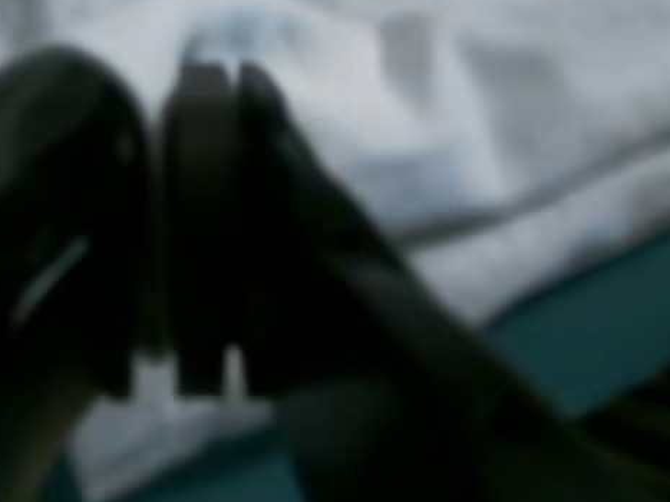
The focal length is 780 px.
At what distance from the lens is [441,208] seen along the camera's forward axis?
0.195 metres

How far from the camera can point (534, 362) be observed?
0.219 metres

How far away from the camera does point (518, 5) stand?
203 millimetres

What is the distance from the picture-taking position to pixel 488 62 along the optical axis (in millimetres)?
199

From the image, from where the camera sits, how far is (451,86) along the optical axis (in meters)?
0.193

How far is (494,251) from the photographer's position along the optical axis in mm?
208

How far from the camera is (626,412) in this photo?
37.9cm

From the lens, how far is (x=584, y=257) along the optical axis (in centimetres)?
22.4

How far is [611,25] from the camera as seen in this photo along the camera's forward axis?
0.217 metres

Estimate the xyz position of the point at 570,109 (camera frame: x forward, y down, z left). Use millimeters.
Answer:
(210, -37, -58)
